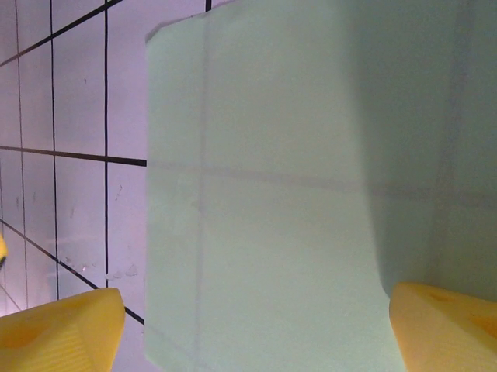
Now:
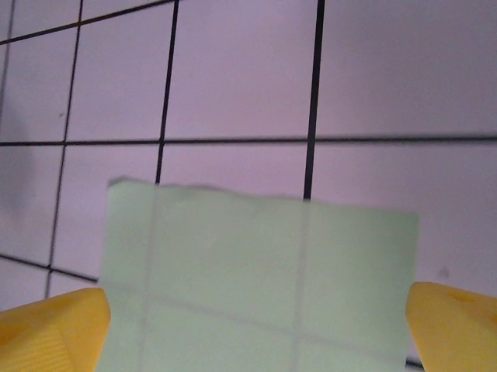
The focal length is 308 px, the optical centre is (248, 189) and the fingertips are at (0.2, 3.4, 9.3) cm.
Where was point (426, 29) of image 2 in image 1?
out of view
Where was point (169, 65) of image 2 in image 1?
out of view
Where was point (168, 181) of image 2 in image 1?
[215, 4]
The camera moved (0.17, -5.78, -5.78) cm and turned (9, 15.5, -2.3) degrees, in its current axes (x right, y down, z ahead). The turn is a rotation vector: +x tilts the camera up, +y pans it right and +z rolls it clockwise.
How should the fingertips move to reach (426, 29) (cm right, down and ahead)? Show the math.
Match in image 1: out of view, so can't triangulate
Depth: about 14.2 cm
Right of the camera: about 8.4 cm
Down from the camera: about -7.5 cm
From the fingertips = (right, down, depth) - fingertips = (8.4, -7.5, 14.2) - (0.2, 3.4, 9.3) = (8.2, -10.9, 4.9) cm
Would the fingertips close on that exact spot? no
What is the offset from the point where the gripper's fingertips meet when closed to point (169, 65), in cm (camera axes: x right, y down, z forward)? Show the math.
Match in image 1: out of view, so can't triangulate
Depth: about 20.6 cm
Right of the camera = (x - centre x) * depth / focal length = (169 - 248) * 20.6 / 308 = -5.3 cm
Down from the camera = (y - centre y) * depth / focal length = (65 - 189) * 20.6 / 308 = -8.3 cm
From the fingertips = (right, down, depth) - fingertips = (-5.3, -8.3, 20.6) - (0.2, 3.4, 9.3) = (-5.5, -11.7, 11.3) cm
Would the fingertips close on that exact spot? no
